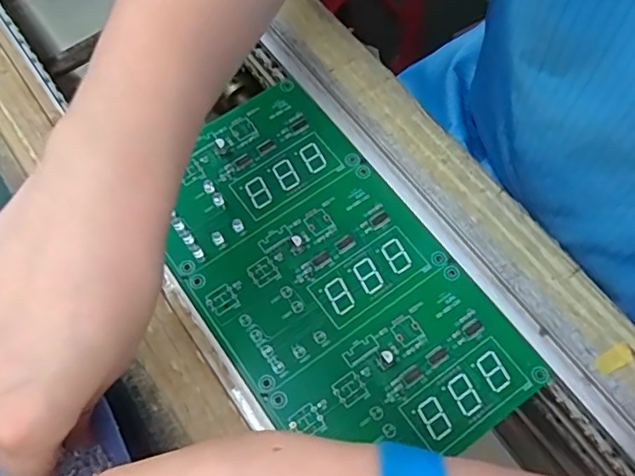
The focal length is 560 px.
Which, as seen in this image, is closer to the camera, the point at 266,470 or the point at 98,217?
the point at 266,470

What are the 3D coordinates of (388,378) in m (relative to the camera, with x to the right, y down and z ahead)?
(0.035, 0.070, 0.280)

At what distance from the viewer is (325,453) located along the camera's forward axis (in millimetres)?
173

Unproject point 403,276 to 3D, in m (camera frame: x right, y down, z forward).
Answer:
(0.046, 0.021, 0.302)

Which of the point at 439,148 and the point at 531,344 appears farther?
the point at 439,148

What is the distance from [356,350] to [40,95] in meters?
0.25

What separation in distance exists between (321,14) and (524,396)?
256mm

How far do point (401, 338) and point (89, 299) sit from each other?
0.523ft

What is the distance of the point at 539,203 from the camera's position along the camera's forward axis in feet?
1.10

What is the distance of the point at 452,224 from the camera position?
11.97 inches

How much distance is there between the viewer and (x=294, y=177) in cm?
32.8

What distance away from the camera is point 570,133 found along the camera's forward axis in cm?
27.8

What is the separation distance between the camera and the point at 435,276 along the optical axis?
0.30 m

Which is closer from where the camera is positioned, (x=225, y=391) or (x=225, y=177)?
(x=225, y=391)

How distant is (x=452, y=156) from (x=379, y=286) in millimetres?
86

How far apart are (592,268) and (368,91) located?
16.6 centimetres

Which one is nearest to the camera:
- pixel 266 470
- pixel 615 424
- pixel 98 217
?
pixel 266 470

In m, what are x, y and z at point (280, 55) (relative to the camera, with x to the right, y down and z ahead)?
(-0.023, -0.114, 0.355)

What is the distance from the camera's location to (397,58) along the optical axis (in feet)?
3.74

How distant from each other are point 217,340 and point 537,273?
0.17 meters

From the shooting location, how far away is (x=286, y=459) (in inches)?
6.74

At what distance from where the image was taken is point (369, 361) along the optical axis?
283 millimetres

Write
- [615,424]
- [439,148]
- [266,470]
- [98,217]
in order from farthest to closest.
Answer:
[439,148] > [615,424] > [98,217] > [266,470]
